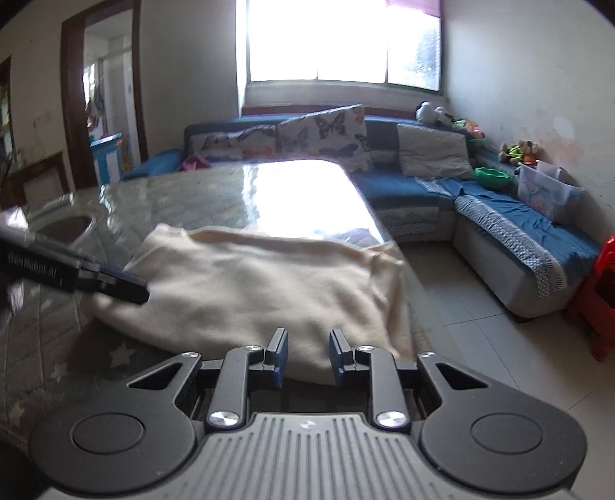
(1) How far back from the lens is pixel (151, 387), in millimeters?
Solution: That's 70 mm.
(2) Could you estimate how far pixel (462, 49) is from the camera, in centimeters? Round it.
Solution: Somewhere near 181 cm.
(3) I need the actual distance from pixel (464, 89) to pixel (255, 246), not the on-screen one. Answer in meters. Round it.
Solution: Just about 2.85 m.
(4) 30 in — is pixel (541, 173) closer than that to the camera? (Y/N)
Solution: N
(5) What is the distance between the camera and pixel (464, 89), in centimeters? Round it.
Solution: The depth is 202 cm.
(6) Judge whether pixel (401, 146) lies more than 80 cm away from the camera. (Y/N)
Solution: Y
